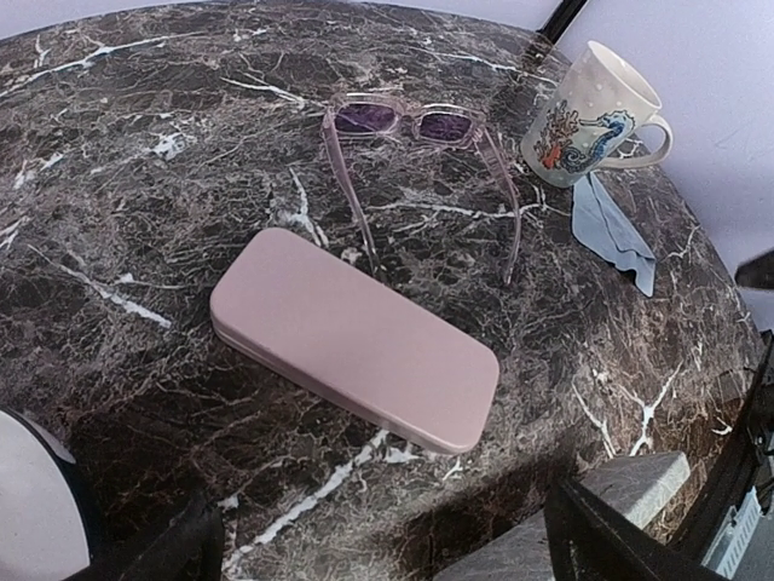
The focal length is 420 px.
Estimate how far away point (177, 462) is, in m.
0.183
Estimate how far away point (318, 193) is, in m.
0.290
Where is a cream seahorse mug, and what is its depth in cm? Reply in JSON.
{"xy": [602, 99], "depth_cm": 30.0}
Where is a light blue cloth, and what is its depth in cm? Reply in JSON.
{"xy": [602, 229], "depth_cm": 39.8}
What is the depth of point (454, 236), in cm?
31.4
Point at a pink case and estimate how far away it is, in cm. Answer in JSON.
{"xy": [292, 305], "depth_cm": 21.1}
